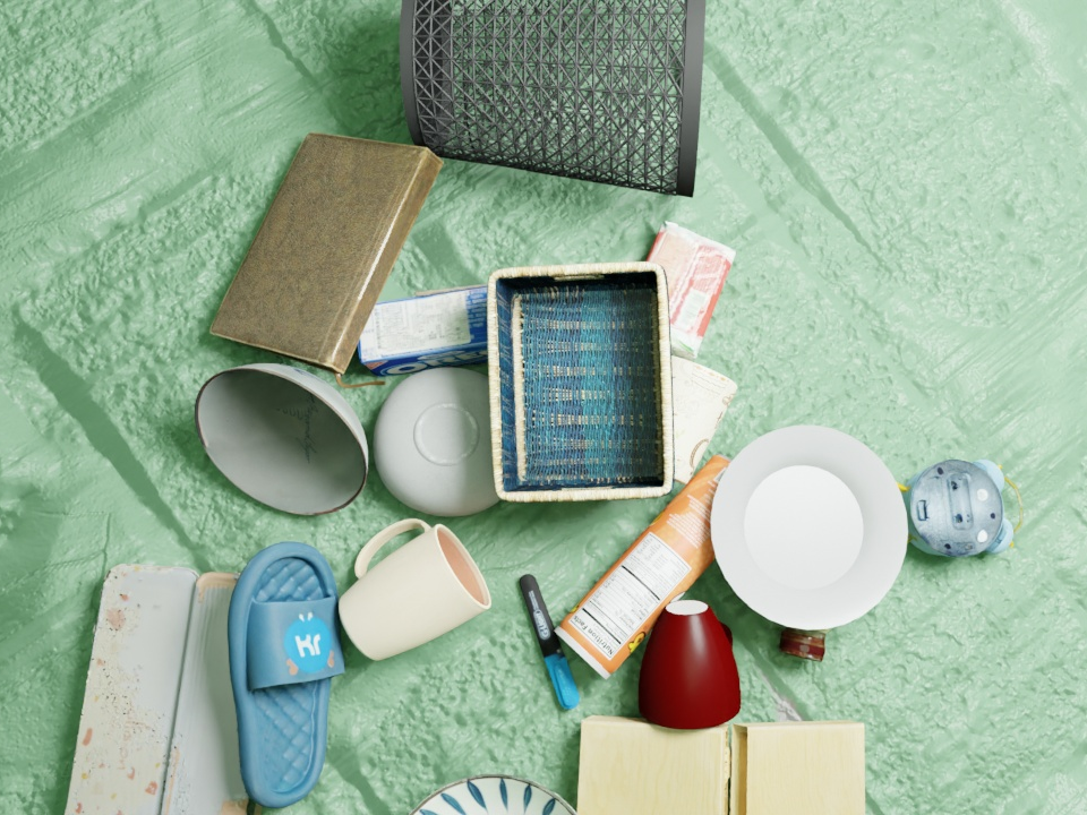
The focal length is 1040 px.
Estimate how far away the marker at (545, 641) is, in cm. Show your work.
Edge pixels: (526, 574), (572, 709)
Actual size across the view ≈ 12.5 cm
Size in pixels = √((572 − 526)² + (709 − 574)²) = 143 px
Distance from the camera = focal length × actual size / size in pixels = 1040 × 12.5 / 143 = 90.9 cm
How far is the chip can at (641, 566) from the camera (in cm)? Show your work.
Edge pixels: (728, 461), (565, 643)
Actual size across the view ≈ 21.4 cm
Size in pixels = √((728 − 565)² + (643 − 461)²) = 244 px
Distance from the camera = focal length × actual size / size in pixels = 1040 × 21.4 / 244 = 91.2 cm
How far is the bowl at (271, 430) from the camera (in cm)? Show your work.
Edge pixels: (199, 439), (366, 439)
Actual size across the view ≈ 14.0 cm
Size in pixels = 366 − 199 = 167 px
Distance from the camera = focal length × actual size / size in pixels = 1040 × 14.0 / 167 = 87.2 cm
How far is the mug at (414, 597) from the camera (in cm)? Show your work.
Edge pixels: (342, 626), (470, 554)
Actual size across the view ≈ 12.4 cm
Size in pixels = √((470 − 342)² + (626 − 554)²) = 147 px
Distance from the camera = focal length × actual size / size in pixels = 1040 × 12.4 / 147 = 87.7 cm
